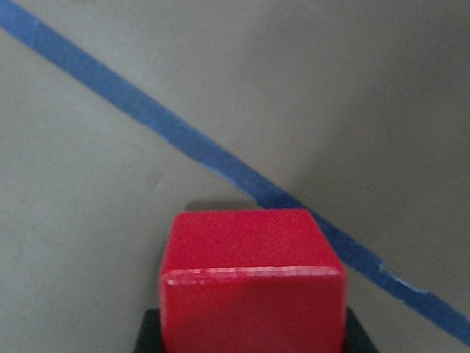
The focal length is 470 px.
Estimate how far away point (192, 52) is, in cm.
16.7
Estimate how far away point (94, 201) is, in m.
0.18
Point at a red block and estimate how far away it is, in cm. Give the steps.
Position in the image: (253, 280)
Opposite edges: (161, 308), (344, 308)
Size in the image = 344 - 161 = 183 px
Physical size ~ 5.1 cm
Distance from the camera = focal length * physical size / size in the image = 470 * 5.1 / 183 = 13.1 cm
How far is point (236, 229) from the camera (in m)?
0.15
